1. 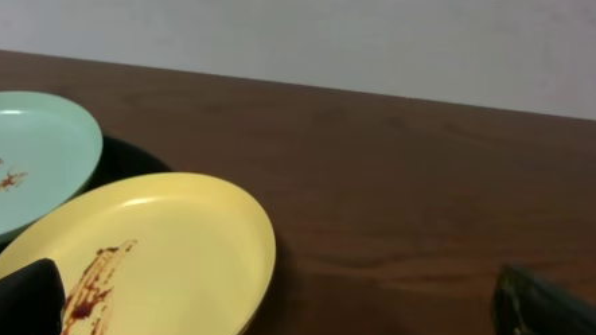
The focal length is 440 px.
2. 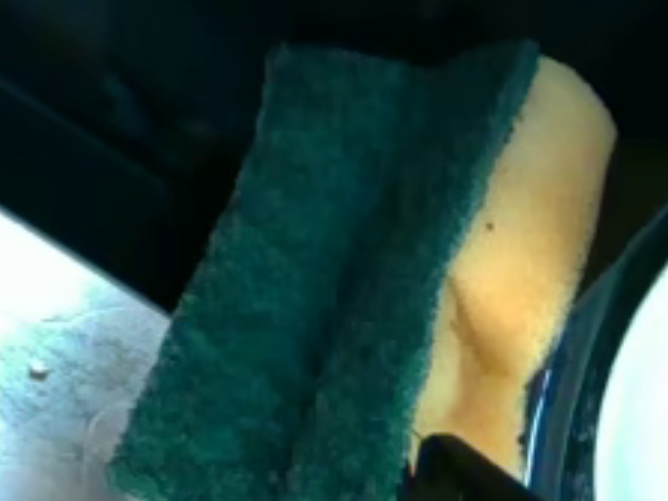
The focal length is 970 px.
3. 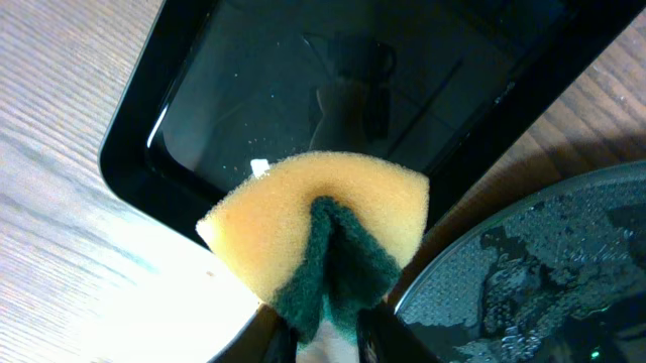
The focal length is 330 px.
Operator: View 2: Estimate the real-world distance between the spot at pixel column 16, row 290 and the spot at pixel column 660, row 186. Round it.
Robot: Straight line: 0.13 m.
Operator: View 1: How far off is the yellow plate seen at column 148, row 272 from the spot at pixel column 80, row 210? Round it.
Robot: About 0.08 m, straight-line.
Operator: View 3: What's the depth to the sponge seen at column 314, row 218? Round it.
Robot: 0.07 m.
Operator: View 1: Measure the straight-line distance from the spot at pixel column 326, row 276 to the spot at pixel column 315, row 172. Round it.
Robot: They're about 0.13 m apart.
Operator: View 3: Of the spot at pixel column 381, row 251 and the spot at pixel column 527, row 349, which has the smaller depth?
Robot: The spot at pixel column 381, row 251 is nearer.
